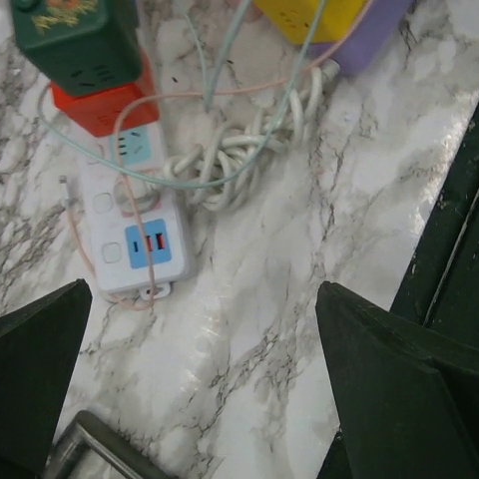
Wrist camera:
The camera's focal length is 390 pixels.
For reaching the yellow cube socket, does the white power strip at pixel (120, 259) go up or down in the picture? Up
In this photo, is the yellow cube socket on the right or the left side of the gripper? Right
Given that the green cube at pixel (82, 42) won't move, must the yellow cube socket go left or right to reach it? Left
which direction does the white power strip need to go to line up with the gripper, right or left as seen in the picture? Right
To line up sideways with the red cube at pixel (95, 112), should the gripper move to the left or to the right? Left
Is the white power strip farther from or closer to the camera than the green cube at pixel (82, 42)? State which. Farther
